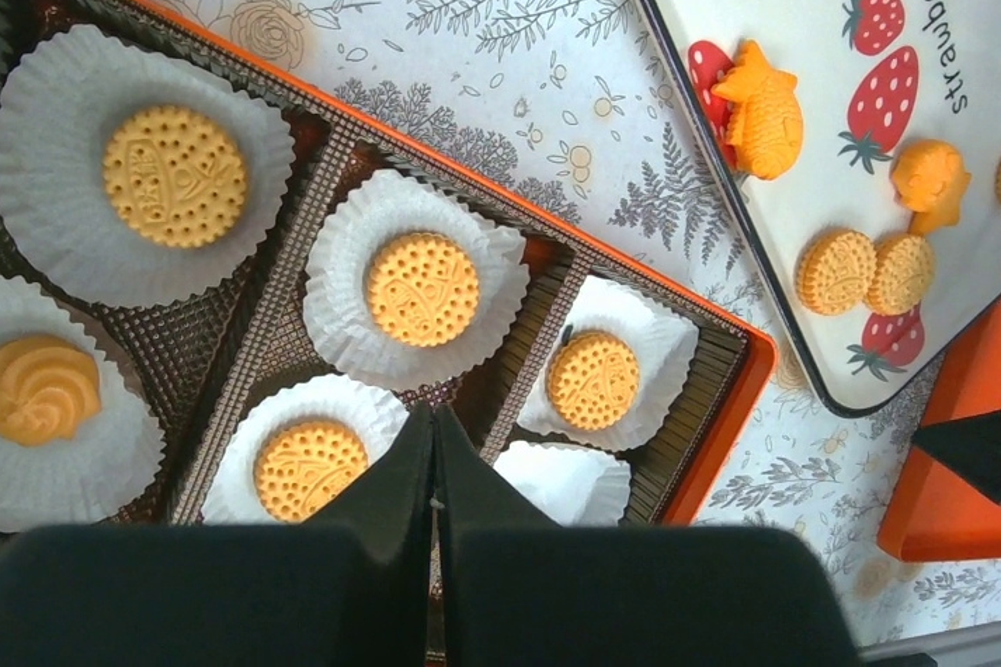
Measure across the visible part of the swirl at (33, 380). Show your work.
Actual size ≈ 4.0 cm
Endpoints: (31, 335), (37, 446)
Size in pixels = √((37 − 31)² + (446 − 335)²) = 111 px
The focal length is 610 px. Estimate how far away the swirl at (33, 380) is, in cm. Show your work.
Depth = focal length × actual size / size in pixels = 610 × 4.0 / 111 = 22.0 cm
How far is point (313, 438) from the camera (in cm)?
25.4
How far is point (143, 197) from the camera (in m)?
0.210
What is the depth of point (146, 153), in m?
0.207
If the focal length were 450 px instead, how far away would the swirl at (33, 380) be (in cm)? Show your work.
Depth = focal length × actual size / size in pixels = 450 × 4.0 / 111 = 16.2 cm
